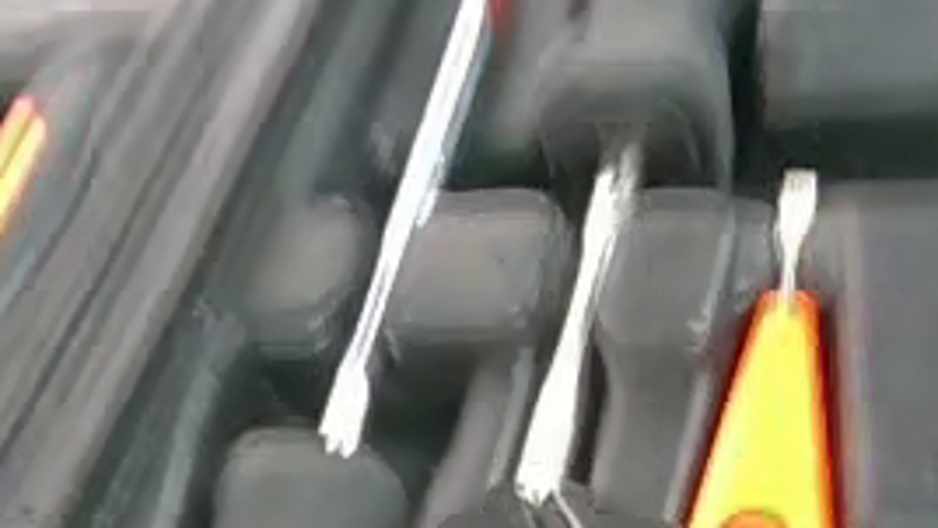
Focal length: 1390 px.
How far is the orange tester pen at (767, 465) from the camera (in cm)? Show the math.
Physical size ≈ 1.1 cm
Edge pixels: (706, 470), (835, 460)
Apparent size = √((835 − 706)² + (470 − 460)²) = 129 px
Depth = focal length × physical size ÷ apparent size = 1390 × 1.1 ÷ 129 = 11.9 cm
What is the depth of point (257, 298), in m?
0.150
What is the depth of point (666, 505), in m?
0.120
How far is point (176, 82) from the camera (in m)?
0.174
